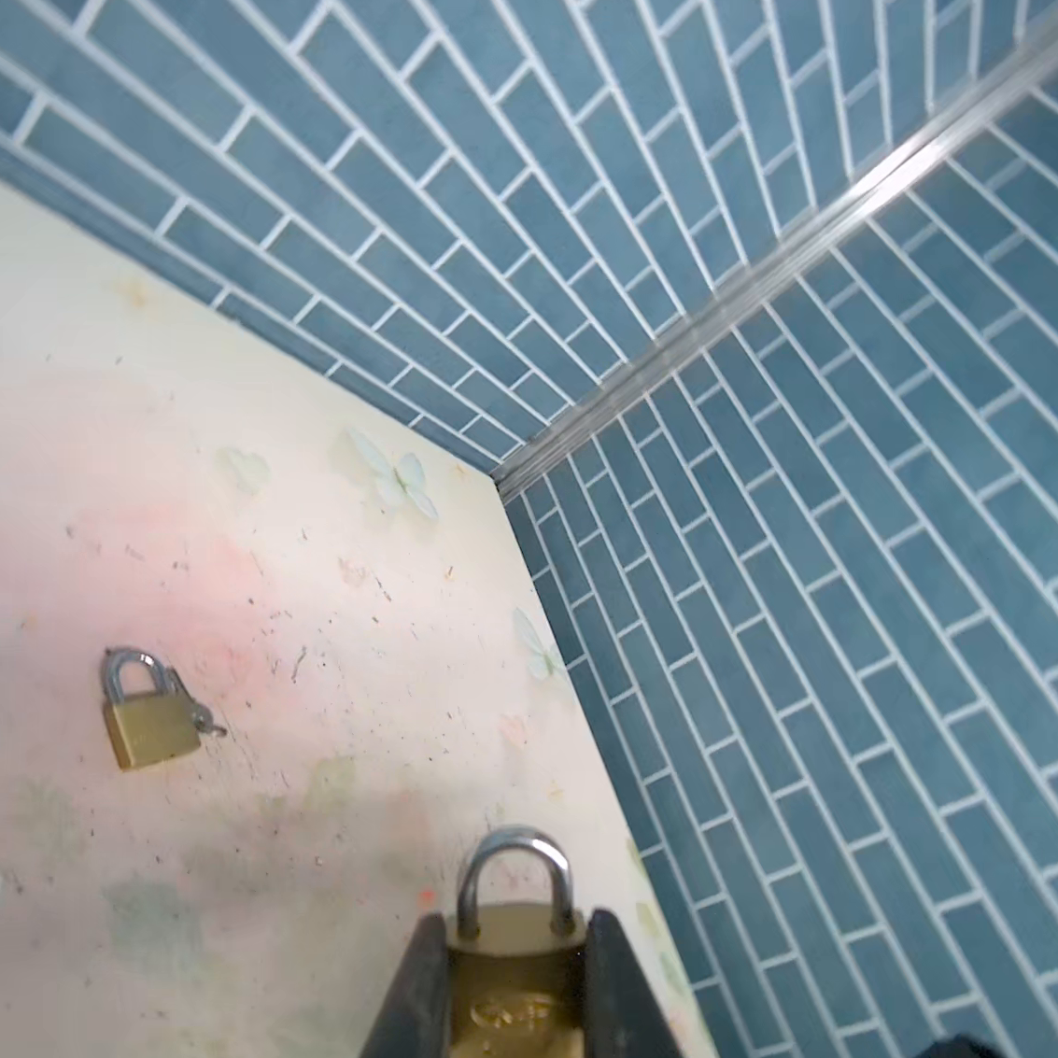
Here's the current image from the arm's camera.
Operator: Which way should I push the small padlock at pixel (152, 722) to get it closer to the brass padlock at pixel (513, 943): right or left, from the camera's view?
A) left
B) right
Robot: B
Operator: If the brass padlock at pixel (513, 943) were put where the small padlock at pixel (152, 722) is and the small padlock at pixel (152, 722) where the brass padlock at pixel (513, 943) is, would the small padlock at pixel (152, 722) be moving toward the camera?
A) no
B) yes
Robot: B
Operator: To approach the small padlock at pixel (152, 722) from the side facing the brass padlock at pixel (513, 943), do I come in from the left or right, in the camera view?
A) left
B) right
Robot: B
